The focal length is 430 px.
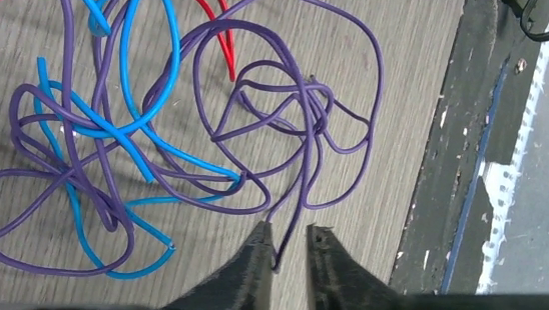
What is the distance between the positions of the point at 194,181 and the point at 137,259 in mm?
36

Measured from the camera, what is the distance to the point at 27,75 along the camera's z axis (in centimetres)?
13.5

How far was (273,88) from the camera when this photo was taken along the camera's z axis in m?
0.18

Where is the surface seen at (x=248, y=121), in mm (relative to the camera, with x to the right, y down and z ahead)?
(-10, -14, 183)

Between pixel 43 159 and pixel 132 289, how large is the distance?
0.06 metres

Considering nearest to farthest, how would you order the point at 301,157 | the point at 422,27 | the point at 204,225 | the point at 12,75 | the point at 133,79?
the point at 12,75 → the point at 133,79 → the point at 204,225 → the point at 301,157 → the point at 422,27

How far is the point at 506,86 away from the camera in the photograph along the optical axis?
0.30 meters

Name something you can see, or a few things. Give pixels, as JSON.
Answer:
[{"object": "purple cable", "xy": [299, 137]}]

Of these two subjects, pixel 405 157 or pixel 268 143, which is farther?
pixel 405 157

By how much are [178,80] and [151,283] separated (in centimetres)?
7.8

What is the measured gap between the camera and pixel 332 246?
4.54 inches

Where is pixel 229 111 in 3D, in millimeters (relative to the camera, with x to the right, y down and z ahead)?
(-17, -17, 176)

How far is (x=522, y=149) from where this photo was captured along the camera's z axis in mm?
332

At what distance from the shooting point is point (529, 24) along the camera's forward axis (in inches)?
12.05

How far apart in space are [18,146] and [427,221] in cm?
22.5

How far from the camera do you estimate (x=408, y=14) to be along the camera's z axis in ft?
0.77

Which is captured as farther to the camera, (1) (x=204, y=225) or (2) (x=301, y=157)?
(2) (x=301, y=157)

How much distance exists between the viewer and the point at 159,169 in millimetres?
158
